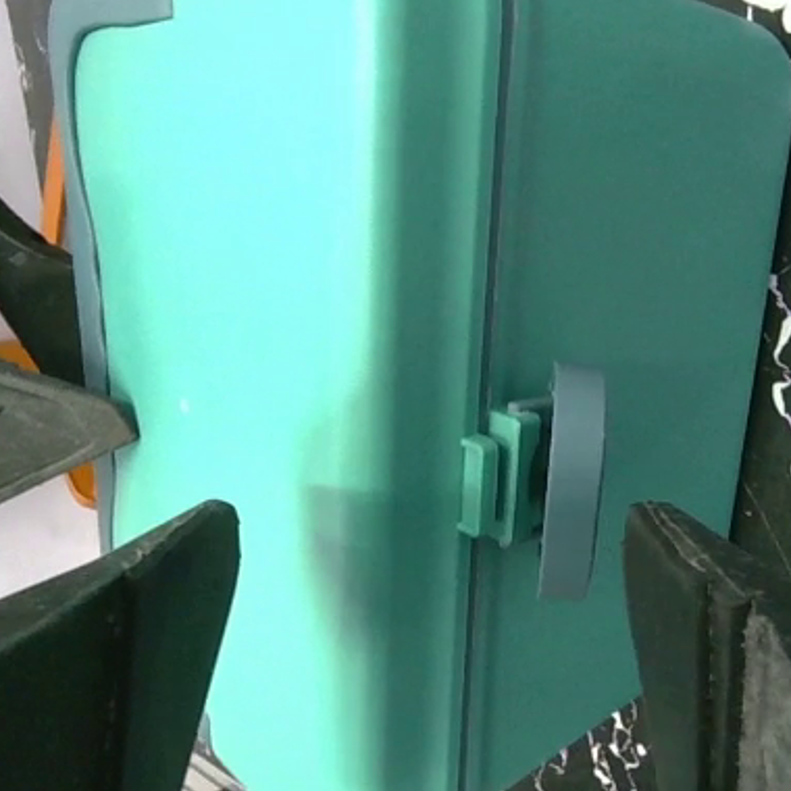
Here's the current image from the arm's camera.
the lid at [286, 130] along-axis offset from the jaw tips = 5.5 cm
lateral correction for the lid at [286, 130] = Left
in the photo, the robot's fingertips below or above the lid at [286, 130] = Below
